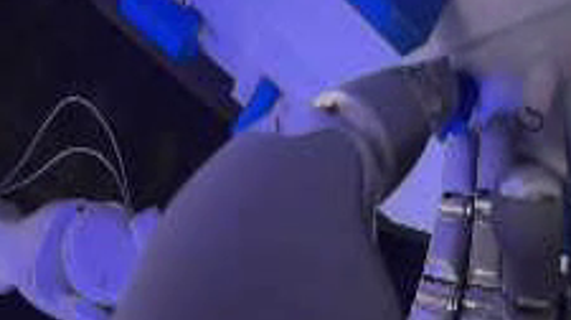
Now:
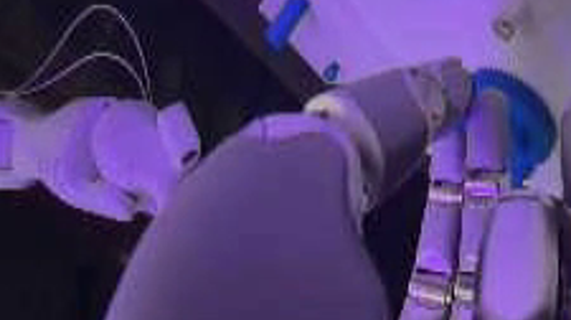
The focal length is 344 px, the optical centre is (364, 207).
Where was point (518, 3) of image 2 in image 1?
[549, 85]
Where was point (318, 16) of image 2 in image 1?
[292, 105]
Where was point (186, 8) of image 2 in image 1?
[164, 96]
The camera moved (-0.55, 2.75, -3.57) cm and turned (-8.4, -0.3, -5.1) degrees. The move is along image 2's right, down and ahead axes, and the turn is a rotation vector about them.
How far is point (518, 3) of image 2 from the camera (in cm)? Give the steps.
Match in image 1: (549, 85)
Lens distortion: too large to triangulate
Estimated depth ~ 11.8 cm
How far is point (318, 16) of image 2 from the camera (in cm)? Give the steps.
Match in image 1: (292, 105)
Lens distortion: too large to triangulate
Estimated depth ~ 26.0 cm
